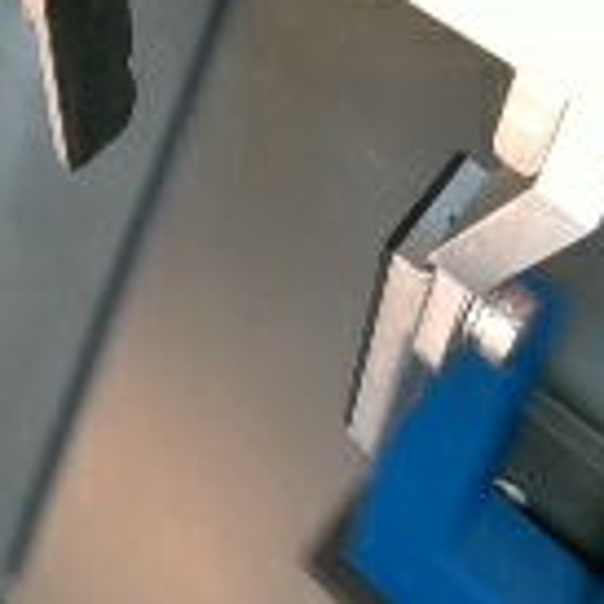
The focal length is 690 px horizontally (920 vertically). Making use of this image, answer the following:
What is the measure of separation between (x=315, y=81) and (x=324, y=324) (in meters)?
0.080

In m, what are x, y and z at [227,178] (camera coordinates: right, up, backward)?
(-0.036, 0.043, -0.327)

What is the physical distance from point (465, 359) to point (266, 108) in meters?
0.164

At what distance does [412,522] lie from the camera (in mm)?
227

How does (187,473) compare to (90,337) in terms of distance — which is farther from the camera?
(90,337)

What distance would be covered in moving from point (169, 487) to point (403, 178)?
0.151 meters

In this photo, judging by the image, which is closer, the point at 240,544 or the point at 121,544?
the point at 240,544

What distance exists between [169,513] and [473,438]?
0.578 feet

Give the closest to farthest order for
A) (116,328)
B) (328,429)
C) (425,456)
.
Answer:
1. (425,456)
2. (328,429)
3. (116,328)

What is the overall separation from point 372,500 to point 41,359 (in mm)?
190

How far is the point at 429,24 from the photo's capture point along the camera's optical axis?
296 mm

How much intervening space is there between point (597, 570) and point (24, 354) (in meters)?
0.263

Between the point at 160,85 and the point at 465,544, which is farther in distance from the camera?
the point at 160,85

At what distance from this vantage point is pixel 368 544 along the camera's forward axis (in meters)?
0.247

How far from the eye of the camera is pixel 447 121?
0.290 meters

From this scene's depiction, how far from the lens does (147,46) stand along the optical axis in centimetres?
32.4

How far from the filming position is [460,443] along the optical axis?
0.202m

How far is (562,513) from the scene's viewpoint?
25.6 cm

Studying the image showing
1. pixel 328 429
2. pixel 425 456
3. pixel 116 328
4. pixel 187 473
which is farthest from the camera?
pixel 116 328

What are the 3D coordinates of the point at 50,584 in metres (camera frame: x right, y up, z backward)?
(-0.137, -0.116, -0.352)

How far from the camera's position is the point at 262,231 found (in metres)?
0.318

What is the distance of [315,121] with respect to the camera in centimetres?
31.2

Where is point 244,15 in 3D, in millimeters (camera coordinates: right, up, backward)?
(-28, 99, -330)
